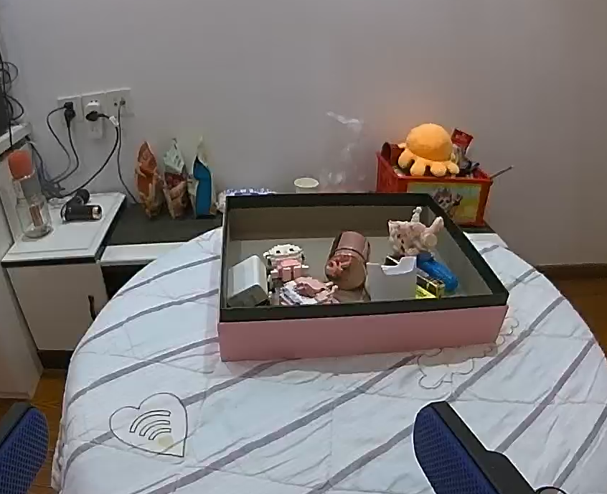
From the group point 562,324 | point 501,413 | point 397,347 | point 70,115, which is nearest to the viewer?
point 501,413

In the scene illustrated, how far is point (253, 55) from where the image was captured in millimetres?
1246

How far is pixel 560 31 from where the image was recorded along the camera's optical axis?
129.4 centimetres

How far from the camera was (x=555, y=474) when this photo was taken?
11.30 inches

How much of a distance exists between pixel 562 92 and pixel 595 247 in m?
0.793

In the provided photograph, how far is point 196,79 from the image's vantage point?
1257 mm

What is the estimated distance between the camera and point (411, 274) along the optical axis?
0.445 m

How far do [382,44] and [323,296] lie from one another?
3.606ft

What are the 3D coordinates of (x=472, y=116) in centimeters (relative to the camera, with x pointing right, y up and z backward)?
(60.0, 45.2, -142.1)

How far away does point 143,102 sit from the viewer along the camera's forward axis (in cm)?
126.8

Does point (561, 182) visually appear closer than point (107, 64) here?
No

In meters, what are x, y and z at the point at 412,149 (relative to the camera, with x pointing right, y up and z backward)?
(0.337, 0.296, -1.306)

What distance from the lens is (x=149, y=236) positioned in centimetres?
122.0

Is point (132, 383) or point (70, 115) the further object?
point (70, 115)

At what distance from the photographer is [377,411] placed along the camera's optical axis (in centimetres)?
35.5

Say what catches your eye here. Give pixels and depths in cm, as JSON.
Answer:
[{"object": "striped white quilt", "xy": [310, 452], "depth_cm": 31.4}]

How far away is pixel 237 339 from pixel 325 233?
0.833 feet

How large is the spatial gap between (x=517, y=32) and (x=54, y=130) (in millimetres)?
1609
